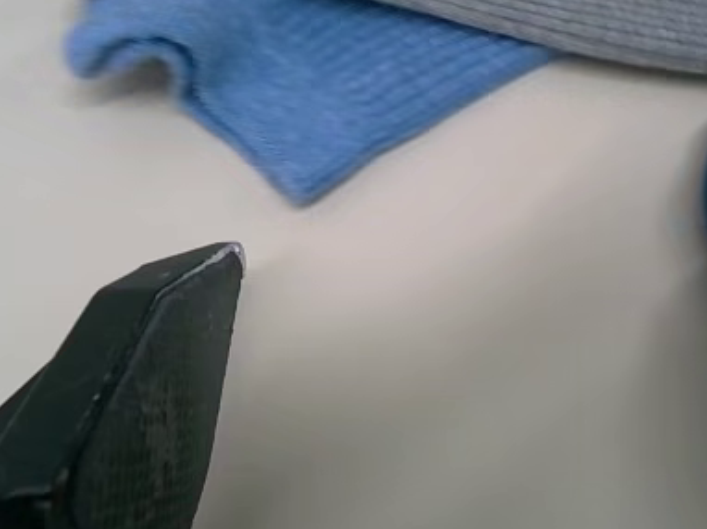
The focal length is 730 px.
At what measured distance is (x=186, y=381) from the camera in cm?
8.3

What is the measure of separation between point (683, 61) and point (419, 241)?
65mm

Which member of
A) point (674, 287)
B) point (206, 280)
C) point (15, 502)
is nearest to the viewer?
point (15, 502)

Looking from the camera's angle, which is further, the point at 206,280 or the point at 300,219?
the point at 300,219

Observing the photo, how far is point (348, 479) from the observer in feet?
0.324

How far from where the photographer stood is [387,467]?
100 millimetres

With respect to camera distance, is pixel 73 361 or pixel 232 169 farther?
pixel 232 169

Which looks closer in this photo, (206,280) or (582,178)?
(206,280)

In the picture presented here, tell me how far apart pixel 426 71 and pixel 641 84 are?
0.142 ft

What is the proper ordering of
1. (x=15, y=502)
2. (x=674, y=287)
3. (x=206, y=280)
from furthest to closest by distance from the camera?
1. (x=674, y=287)
2. (x=206, y=280)
3. (x=15, y=502)

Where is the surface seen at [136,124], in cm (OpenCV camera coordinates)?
(-3.9, -2.5, 13.4)

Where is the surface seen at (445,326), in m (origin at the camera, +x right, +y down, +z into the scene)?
(0.014, 0.009, 0.112)

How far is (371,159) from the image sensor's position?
129mm

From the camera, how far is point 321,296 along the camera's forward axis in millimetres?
115

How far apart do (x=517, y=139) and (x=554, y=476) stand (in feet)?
0.199

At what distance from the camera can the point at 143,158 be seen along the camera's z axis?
0.130 meters

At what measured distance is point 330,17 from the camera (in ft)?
0.465

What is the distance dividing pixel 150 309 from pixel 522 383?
5.5 centimetres

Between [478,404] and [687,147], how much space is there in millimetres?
65

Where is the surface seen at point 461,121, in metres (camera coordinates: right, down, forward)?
(0.020, -0.027, 0.134)

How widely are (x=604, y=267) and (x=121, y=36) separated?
3.53 inches

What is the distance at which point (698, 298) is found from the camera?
11.2 cm

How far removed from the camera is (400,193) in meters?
0.125
